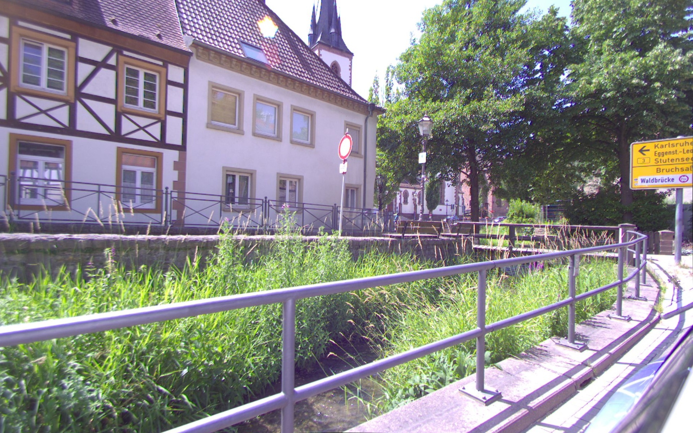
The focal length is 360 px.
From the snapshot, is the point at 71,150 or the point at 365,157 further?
the point at 365,157

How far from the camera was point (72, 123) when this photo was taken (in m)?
10.0

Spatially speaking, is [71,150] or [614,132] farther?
[614,132]

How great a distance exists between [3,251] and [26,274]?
1.45 ft

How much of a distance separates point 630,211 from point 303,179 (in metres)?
16.5

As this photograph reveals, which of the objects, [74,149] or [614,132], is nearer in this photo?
[74,149]

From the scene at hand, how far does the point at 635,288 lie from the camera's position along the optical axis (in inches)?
270

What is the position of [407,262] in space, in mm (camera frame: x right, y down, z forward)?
(1435, 1057, 7841)

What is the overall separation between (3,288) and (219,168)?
30.4ft

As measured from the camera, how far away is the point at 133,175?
11339 mm

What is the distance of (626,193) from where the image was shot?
18.3 m

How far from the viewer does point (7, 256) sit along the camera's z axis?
14.0 ft

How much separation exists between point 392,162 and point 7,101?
710 inches

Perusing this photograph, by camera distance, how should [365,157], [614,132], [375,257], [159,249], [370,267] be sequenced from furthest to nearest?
[614,132], [365,157], [375,257], [370,267], [159,249]

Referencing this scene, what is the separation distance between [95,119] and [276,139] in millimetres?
6153

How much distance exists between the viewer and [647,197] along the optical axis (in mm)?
18111

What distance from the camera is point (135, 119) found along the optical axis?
1110 centimetres

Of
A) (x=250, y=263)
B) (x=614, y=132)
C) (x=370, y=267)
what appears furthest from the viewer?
(x=614, y=132)

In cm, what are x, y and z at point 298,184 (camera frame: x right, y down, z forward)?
(-189, -115, 1566)

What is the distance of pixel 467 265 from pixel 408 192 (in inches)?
2462

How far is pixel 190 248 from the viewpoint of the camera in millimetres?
5607

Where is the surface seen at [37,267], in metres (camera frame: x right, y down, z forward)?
(-3.74, 0.66, 4.41)

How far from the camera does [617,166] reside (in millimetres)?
21430
